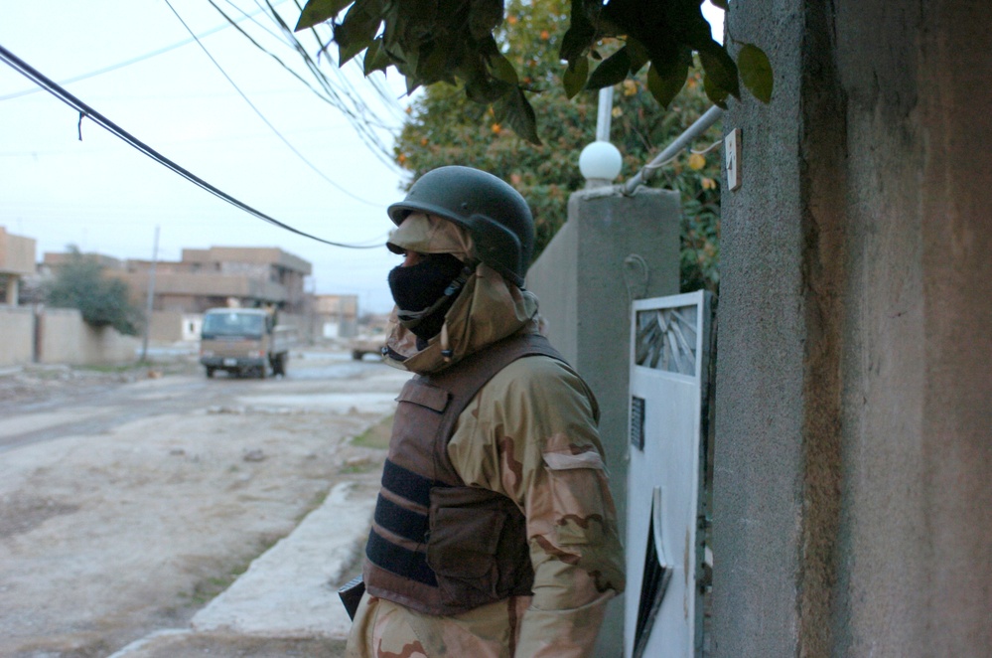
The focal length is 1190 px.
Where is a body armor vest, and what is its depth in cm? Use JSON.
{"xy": [438, 505], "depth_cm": 224.0}
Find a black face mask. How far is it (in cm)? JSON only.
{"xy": [426, 292], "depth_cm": 235.4}
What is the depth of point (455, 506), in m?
2.228
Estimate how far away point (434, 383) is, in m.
2.340
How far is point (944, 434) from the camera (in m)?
1.764
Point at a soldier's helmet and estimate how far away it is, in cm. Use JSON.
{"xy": [477, 215], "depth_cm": 239.2}
